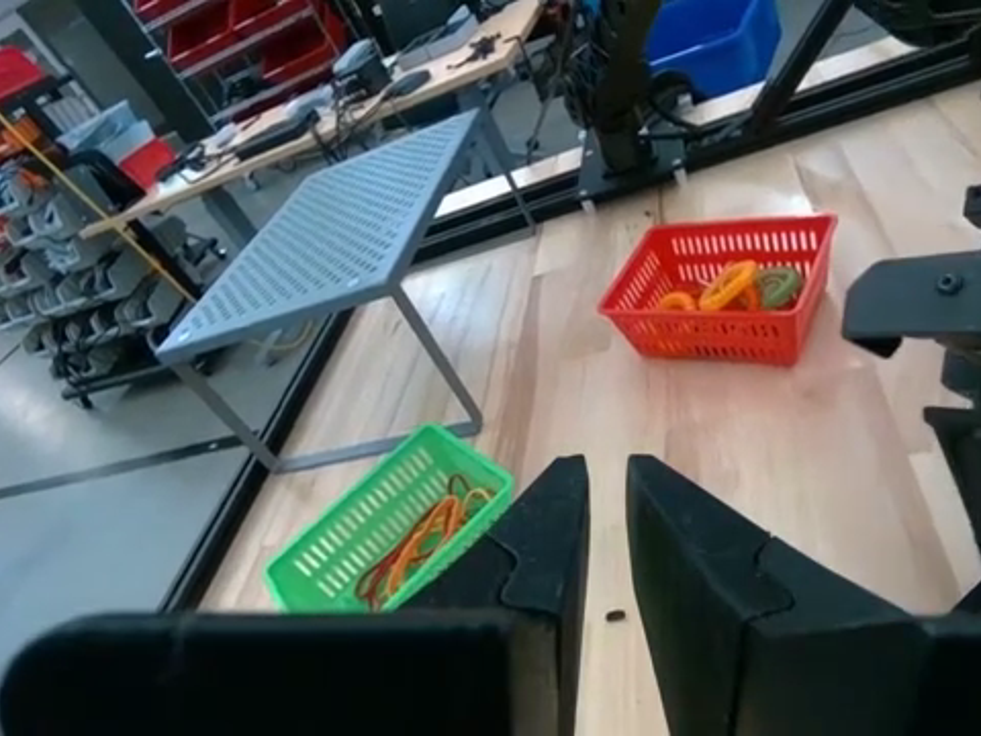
In the gripper frame, the vertical correction needed to align with the green tray at (313, 571) is 22.7 centimetres down.
Taken left-right from the claw, the green tray at (313, 571) is located 17.3 centimetres to the left.
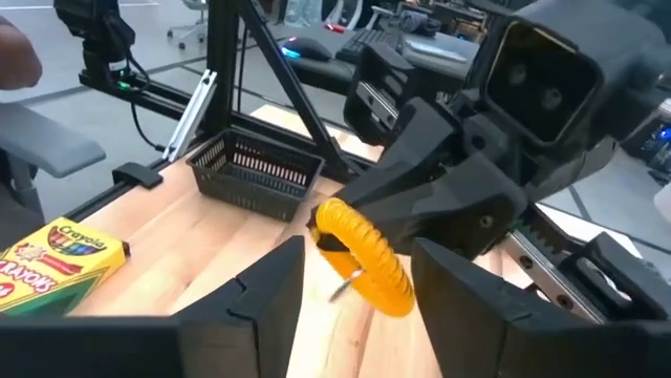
In the gripper frame, the vertical correction needed to align with the yellow-green crayon box at (64, 260) is 10.9 centimetres down.
Taken left-right from the claw, the yellow-green crayon box at (64, 260) is located 25.2 centimetres to the left.
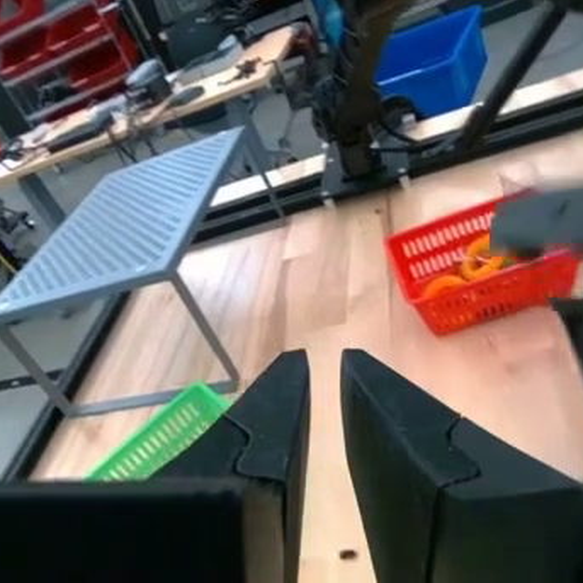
In the gripper frame, the vertical correction needed to align with the green tray at (194, 410) is 22.0 centimetres down.
Taken left-right from the claw, the green tray at (194, 410) is located 8.4 centimetres to the left.
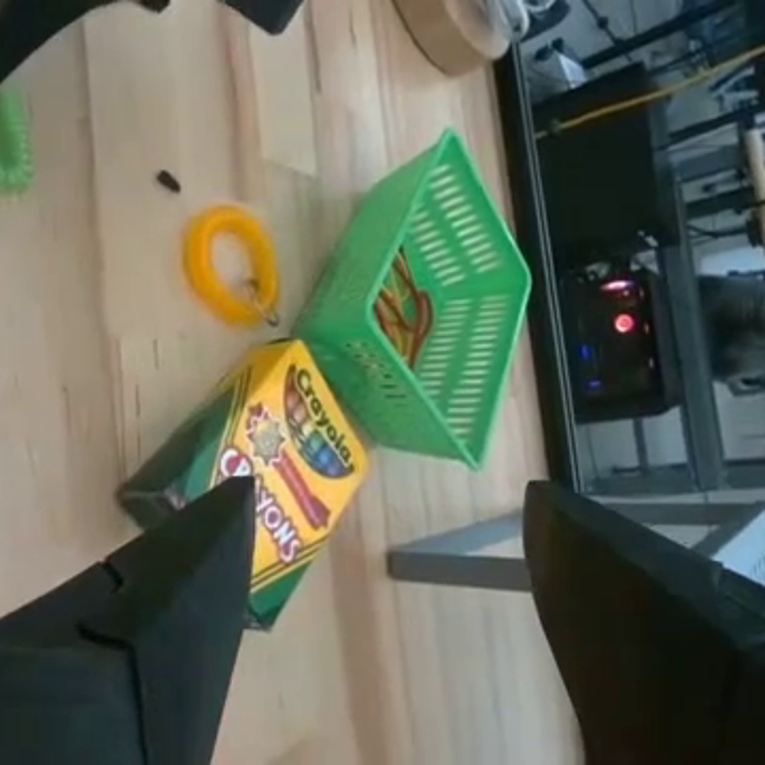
Taken left-right from the claw, the yellow-green crayon box at (270, 432) is located 3.9 centimetres to the left.
